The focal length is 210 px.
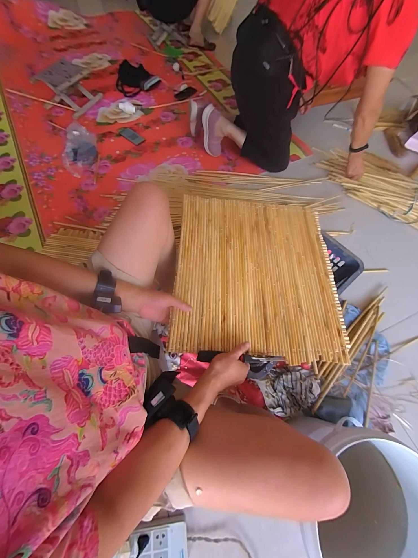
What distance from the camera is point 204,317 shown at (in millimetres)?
516

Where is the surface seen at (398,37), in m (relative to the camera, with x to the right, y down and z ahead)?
(0.664, -0.848, 0.745)

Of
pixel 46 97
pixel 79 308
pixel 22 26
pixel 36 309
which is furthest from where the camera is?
pixel 22 26

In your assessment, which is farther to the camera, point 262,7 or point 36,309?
point 262,7

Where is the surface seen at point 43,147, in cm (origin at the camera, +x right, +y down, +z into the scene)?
(-93.0, -73.6, 119.3)

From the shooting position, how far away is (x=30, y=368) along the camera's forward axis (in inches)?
8.39

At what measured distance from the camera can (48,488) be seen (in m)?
0.185

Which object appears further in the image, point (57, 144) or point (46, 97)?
point (46, 97)

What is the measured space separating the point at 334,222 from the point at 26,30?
8.932 feet

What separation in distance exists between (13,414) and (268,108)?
1.185m

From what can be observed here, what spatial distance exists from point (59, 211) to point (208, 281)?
93.2 centimetres

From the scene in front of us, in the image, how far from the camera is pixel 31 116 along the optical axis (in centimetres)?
132.0

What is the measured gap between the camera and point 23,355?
212 mm

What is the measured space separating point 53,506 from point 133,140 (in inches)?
60.20

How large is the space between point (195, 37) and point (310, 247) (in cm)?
214.3

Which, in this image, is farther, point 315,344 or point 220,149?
point 220,149

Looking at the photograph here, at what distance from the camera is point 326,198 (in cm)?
115.1

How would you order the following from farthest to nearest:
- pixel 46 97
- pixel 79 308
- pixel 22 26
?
pixel 22 26 > pixel 46 97 > pixel 79 308

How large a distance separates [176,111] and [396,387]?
1903 mm

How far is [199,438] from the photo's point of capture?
0.363 m

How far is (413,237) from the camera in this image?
3.450ft

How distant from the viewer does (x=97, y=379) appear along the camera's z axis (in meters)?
0.290

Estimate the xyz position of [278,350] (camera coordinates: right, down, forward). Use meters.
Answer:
(0.164, 0.168, 0.502)
